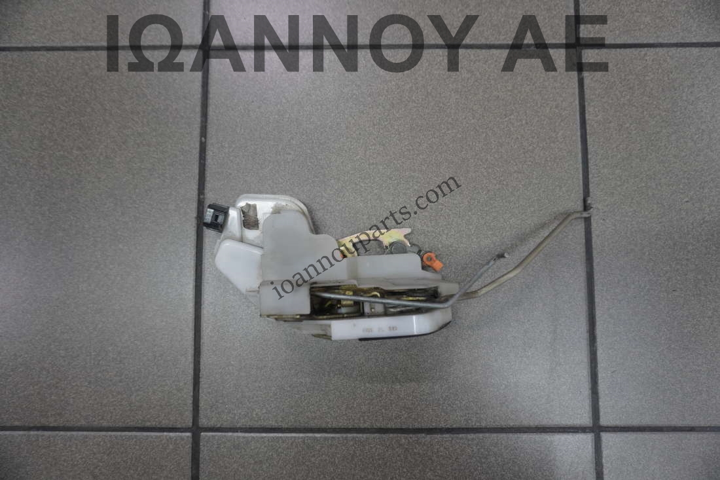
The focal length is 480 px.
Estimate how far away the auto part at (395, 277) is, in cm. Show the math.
Edges: (203, 214), (558, 233)
Real size ≈ 28.8 cm
Size in pixels = √((558 − 203)² + (233 − 214)²) = 356 px
Distance = focal length × real size ÷ size in pixels = 480 × 28.8 ÷ 356 = 38.8 cm
